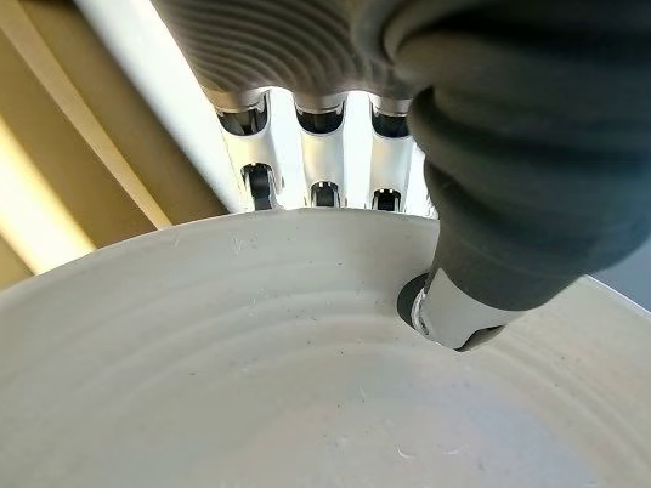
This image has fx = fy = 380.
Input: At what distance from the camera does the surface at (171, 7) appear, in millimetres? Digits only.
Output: 75
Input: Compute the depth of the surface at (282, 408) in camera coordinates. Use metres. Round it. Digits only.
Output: 0.10
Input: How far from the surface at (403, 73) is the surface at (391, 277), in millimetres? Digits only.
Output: 63
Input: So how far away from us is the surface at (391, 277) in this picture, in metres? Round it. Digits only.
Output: 0.11
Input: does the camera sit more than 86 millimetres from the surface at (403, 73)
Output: No.
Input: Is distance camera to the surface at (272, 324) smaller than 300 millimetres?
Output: Yes.
